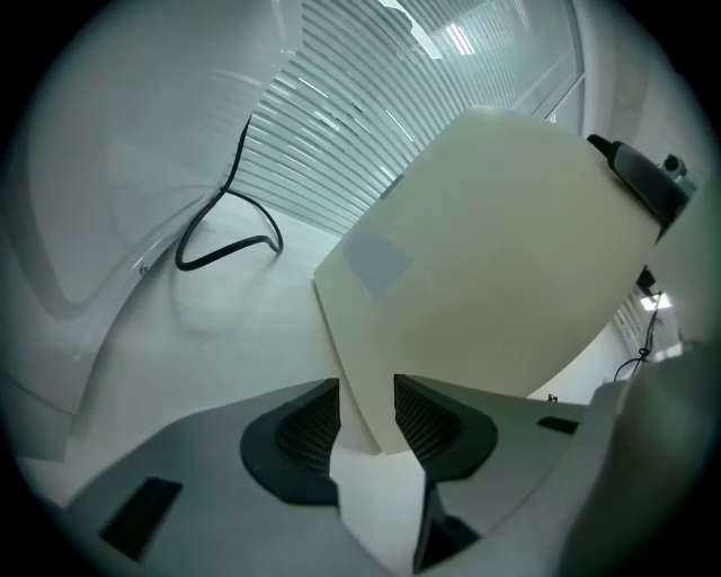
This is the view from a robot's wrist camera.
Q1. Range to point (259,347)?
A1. Somewhere near 0.143 metres.

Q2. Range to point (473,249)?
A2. Somewhere near 0.146 metres.

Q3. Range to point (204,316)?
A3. Somewhere near 0.119 metres.

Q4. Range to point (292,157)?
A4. Somewhere near 0.273 metres.

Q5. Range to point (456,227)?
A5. Somewhere near 0.158 metres.

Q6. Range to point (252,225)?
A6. Somewhere near 0.245 metres.

